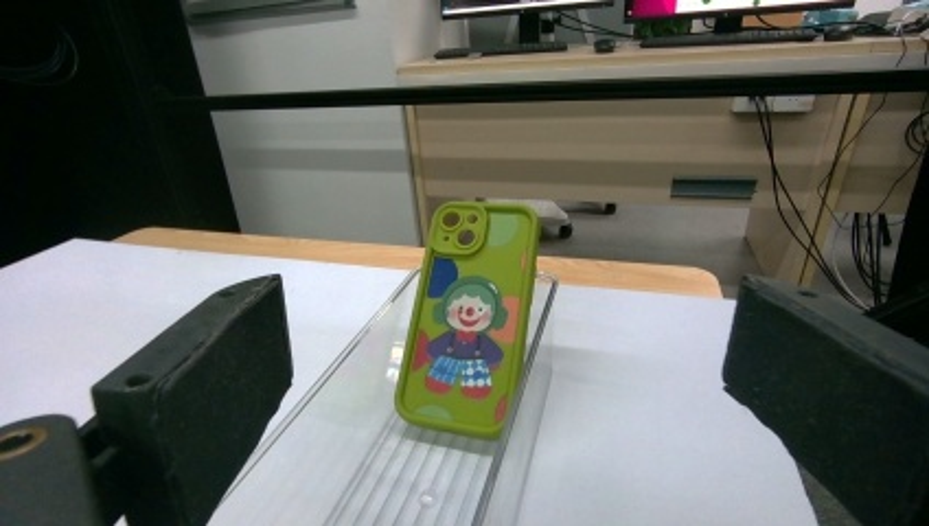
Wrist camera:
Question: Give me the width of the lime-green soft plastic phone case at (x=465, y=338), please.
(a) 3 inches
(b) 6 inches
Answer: (a)

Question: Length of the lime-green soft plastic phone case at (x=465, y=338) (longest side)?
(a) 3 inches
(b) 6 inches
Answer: (b)

